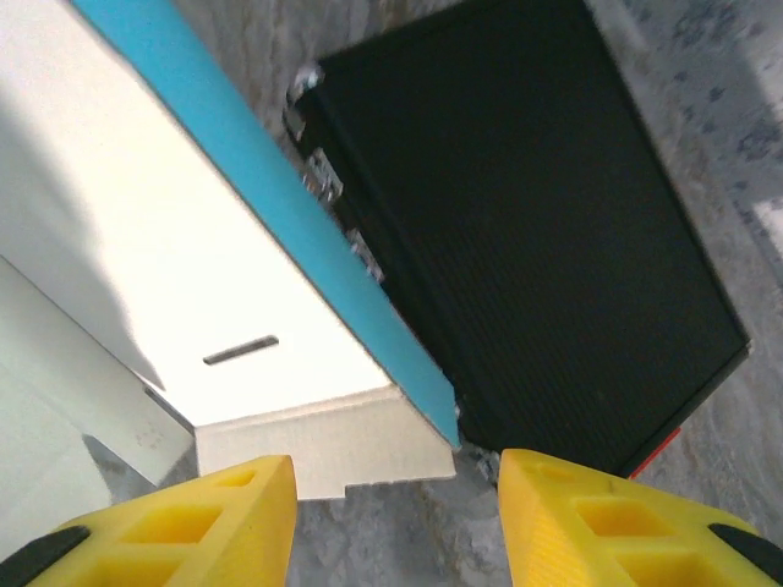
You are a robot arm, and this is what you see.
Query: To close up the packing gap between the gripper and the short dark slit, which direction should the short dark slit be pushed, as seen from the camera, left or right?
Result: right
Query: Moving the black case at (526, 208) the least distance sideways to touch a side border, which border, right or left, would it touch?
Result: right
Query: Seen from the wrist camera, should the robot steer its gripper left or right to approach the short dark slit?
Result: left
